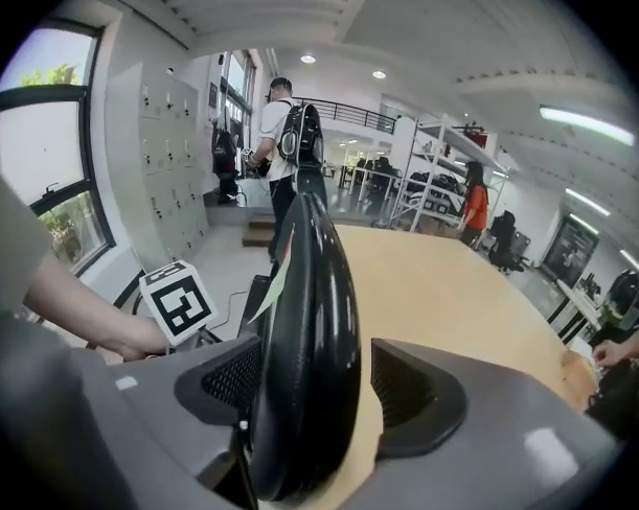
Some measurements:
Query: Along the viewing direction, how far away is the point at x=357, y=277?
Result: Approx. 40.5cm
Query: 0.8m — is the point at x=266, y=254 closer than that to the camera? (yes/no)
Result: No
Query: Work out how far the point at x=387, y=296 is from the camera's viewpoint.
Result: Approx. 36.0cm
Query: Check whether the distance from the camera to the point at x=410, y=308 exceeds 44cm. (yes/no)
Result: No
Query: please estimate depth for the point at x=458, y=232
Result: Approx. 223.4cm
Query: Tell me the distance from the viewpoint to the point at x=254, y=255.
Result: Approx. 172.8cm
